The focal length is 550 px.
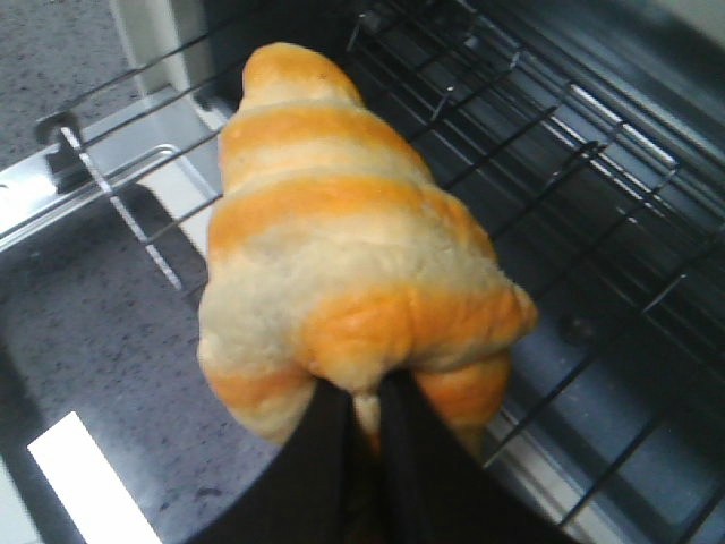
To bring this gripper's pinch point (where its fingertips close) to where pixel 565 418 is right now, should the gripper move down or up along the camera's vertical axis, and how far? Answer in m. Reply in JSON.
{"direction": "down", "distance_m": 0.026}

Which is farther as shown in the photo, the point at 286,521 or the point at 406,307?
the point at 406,307

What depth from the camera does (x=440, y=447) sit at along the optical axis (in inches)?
3.23

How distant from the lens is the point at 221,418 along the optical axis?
0.728 feet

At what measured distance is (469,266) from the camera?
119mm

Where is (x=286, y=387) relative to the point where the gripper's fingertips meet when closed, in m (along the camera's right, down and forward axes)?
(-0.018, -0.005, 0.001)

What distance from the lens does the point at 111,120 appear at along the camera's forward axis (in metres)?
0.241

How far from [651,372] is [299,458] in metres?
0.183

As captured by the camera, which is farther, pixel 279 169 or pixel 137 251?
pixel 137 251

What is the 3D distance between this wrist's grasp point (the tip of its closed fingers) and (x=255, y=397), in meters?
0.025

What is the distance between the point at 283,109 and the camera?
0.136 meters

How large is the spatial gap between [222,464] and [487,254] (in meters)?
0.143

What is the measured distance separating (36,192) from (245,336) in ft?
0.517

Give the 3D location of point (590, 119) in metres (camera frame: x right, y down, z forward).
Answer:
(0.103, -0.065, 0.258)

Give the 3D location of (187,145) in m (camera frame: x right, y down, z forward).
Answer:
(-0.077, -0.049, 0.238)

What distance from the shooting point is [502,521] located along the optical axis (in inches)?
2.51

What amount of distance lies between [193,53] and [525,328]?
0.176 m

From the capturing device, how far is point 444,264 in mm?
116

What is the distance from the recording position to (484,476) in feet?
0.247

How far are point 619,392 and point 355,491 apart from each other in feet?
0.496

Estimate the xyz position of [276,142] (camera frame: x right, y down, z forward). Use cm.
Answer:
(-2.1, -2.8, 13.2)

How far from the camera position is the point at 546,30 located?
0.266 meters

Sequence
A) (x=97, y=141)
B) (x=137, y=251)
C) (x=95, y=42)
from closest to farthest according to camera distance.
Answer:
(x=97, y=141) → (x=137, y=251) → (x=95, y=42)

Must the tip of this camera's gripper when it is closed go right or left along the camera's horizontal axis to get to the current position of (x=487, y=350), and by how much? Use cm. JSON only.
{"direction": "right", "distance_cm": 2.5}

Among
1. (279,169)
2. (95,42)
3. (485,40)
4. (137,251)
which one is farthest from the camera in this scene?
(95,42)

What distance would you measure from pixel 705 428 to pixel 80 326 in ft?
0.823

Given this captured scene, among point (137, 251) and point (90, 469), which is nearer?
point (90, 469)
